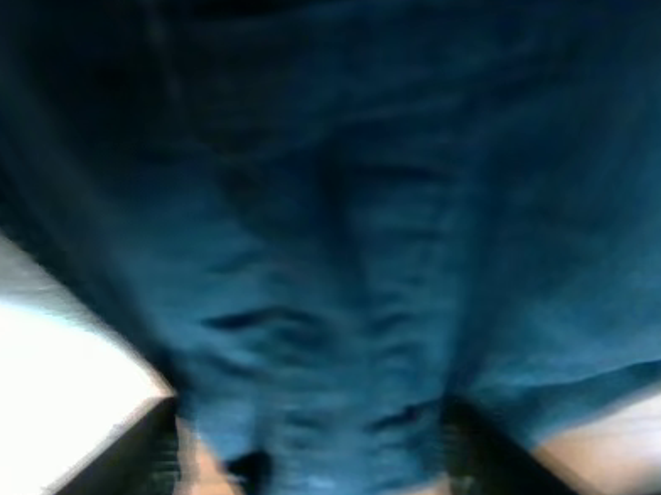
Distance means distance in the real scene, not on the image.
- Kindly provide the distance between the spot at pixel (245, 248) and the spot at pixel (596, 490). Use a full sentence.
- As the crow flies, the spot at pixel (245, 248) to the spot at pixel (596, 490) is 0.294 m.
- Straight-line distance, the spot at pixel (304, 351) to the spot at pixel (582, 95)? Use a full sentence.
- The actual distance between the spot at pixel (304, 351) and the spot at pixel (582, 95) is close to 0.061 m.
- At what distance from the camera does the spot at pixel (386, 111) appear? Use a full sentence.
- From the viewpoint of this photo, the spot at pixel (386, 111) is 0.073 m away.
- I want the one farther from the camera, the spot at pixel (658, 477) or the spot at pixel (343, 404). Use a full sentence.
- Looking at the spot at pixel (658, 477) and the spot at pixel (343, 404), the one further back is the spot at pixel (658, 477).
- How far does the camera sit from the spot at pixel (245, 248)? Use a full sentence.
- The image puts the spot at pixel (245, 248) at a depth of 0.079 m.
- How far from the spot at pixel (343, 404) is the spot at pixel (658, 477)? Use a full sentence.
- A string stretched from the spot at pixel (658, 477) to the spot at pixel (343, 404) would measure 0.302 m.
